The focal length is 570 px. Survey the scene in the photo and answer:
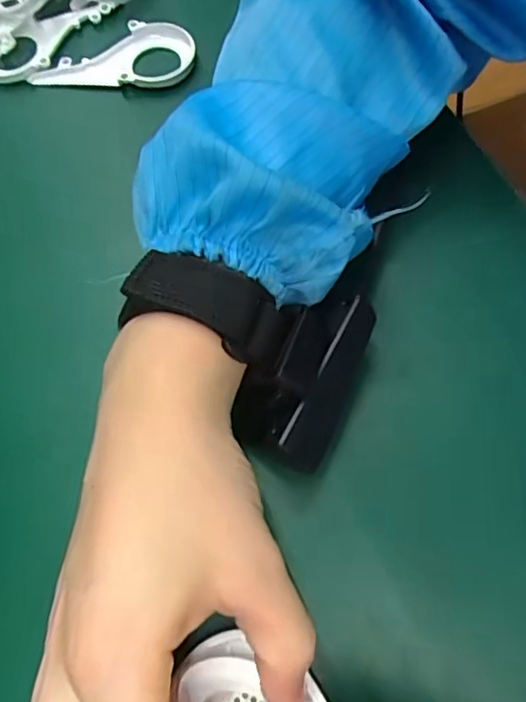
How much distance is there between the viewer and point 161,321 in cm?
19.1

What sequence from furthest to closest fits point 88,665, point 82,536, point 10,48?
point 10,48 > point 82,536 > point 88,665

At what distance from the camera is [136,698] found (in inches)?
5.91

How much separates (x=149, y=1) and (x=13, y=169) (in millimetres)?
142

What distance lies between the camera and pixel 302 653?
176 millimetres

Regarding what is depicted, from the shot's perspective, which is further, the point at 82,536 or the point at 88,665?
the point at 82,536

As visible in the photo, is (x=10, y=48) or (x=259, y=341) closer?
(x=259, y=341)

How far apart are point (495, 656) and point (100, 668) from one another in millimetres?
149

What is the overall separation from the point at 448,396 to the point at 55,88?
0.278 metres

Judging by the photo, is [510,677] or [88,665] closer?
[88,665]

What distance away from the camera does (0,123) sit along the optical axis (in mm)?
337

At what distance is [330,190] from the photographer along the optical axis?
22.7cm

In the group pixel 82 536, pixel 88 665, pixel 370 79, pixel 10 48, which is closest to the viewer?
pixel 88 665

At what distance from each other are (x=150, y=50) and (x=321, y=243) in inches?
8.07

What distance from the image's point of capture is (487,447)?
242mm

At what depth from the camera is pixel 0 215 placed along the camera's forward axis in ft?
1.179

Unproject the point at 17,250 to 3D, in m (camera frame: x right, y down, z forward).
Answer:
(-0.159, -0.065, 0.365)

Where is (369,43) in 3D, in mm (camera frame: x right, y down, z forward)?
(45, -129, 232)

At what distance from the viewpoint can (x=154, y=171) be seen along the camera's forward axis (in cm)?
21.9

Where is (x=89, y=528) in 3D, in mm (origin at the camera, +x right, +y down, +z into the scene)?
(-52, 53, 173)

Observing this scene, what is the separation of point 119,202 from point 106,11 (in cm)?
11.5

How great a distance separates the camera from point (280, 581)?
179 mm

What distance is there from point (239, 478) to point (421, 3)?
19.9 centimetres
